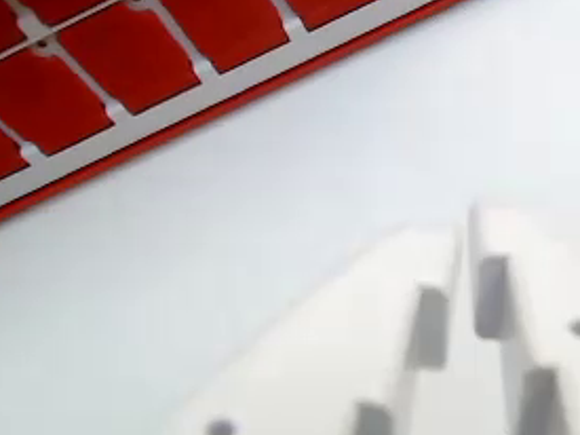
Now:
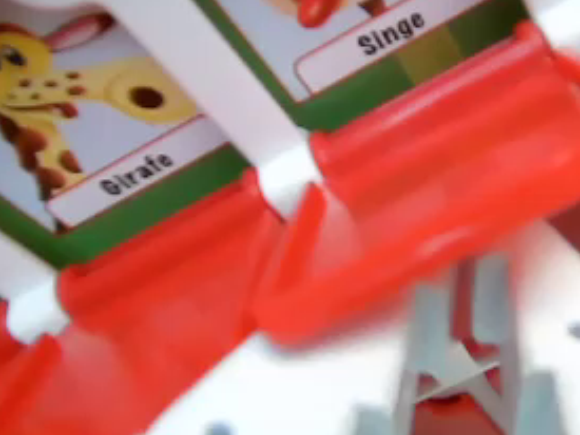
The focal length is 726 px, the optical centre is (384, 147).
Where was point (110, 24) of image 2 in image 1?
out of view
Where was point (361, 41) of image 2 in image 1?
out of view
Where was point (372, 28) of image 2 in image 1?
out of view
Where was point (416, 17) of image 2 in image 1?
out of view
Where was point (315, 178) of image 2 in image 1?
out of view
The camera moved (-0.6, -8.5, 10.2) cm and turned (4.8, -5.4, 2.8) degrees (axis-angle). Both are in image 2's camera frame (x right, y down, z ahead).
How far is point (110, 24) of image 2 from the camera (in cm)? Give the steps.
Match in image 1: out of view, so can't triangulate
Estimated depth: about 6.7 cm
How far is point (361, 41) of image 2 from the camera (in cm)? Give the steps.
Match in image 1: out of view, so can't triangulate
Estimated depth: about 7.2 cm
